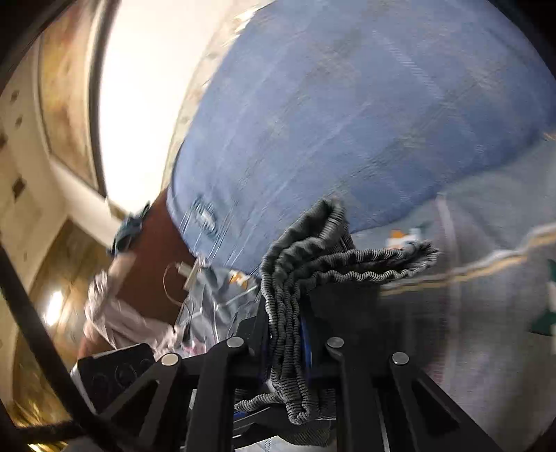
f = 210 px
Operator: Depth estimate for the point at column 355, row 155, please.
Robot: I'd estimate 30.8cm.
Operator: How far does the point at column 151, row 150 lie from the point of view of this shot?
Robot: Maybe 84.5cm.
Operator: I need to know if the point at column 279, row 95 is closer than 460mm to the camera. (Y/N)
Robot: Y
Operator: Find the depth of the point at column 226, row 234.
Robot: Depth: 62.0cm.
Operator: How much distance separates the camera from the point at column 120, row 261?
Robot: It's roughly 69.3cm from the lens.
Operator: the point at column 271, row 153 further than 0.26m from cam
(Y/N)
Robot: Y
